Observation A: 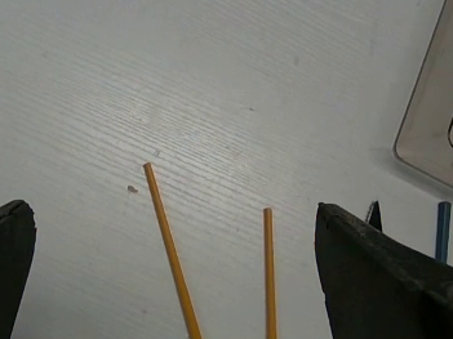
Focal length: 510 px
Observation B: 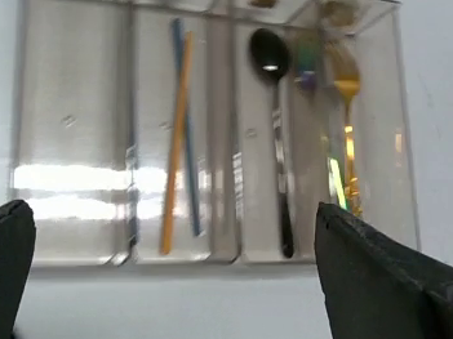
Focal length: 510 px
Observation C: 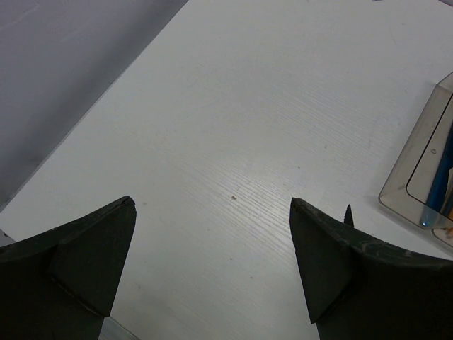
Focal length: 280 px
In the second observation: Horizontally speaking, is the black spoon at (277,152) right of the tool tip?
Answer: Yep.
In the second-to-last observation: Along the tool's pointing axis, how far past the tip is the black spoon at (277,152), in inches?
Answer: Around 8.2 in to go.
